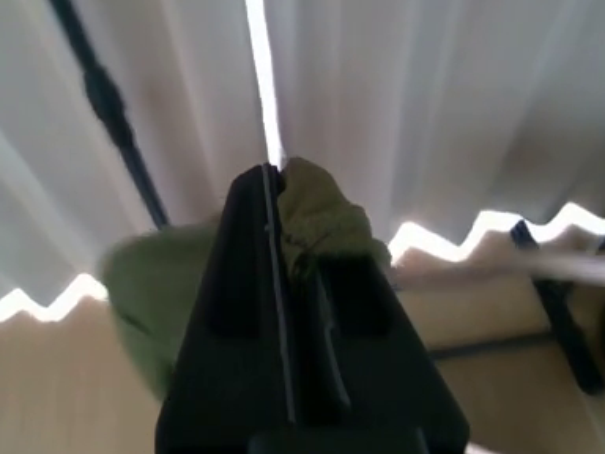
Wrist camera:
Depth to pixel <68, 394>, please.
Around 1.136 m.

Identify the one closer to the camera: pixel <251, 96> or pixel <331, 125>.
Pixel <251, 96> is closer.

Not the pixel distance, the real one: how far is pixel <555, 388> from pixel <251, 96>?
0.851 m

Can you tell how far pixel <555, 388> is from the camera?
The camera is 1.110 m from pixel <555, 388>.

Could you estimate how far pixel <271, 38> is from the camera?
0.653 m.

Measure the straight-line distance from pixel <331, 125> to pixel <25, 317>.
0.906 m or so.

